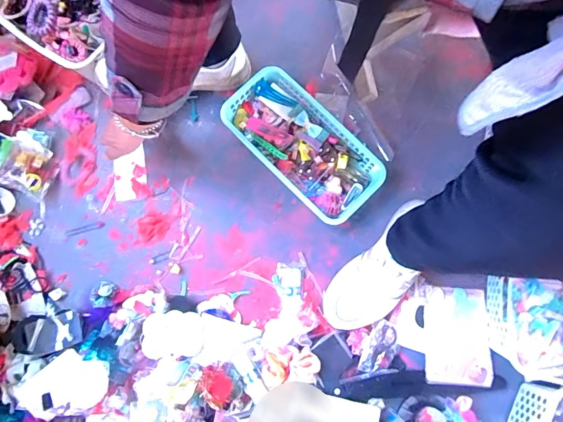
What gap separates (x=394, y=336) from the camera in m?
0.575

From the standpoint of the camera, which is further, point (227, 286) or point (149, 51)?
point (227, 286)

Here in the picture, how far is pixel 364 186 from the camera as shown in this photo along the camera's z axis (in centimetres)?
61.6

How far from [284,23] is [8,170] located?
51.8cm

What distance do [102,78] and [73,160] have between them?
0.160 metres

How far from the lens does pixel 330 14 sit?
696 mm

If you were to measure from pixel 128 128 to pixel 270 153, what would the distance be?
21.8cm

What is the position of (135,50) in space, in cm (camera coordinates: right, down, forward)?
(-13.6, -14.9, 35.1)

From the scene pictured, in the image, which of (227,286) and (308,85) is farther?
(308,85)

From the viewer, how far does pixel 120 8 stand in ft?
1.002

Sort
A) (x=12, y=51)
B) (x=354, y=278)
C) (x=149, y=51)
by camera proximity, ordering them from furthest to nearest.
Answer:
(x=12, y=51), (x=354, y=278), (x=149, y=51)

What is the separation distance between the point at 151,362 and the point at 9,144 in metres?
0.417

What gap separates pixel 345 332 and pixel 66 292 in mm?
445

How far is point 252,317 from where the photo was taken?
59.2 centimetres

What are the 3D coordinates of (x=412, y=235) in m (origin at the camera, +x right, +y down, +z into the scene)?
(0.155, 0.029, 0.449)

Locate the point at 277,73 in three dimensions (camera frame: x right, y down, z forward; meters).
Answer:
(-0.006, -0.226, 0.622)

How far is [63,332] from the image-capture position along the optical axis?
1.860 feet

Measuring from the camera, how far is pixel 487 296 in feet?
1.934

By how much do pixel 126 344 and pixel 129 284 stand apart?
0.302 ft

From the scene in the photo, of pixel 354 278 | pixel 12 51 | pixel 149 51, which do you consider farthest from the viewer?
pixel 12 51

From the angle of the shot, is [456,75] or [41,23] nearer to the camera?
[41,23]

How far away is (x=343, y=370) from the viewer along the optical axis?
0.569m

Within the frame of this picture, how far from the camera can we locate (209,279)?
60.2 centimetres
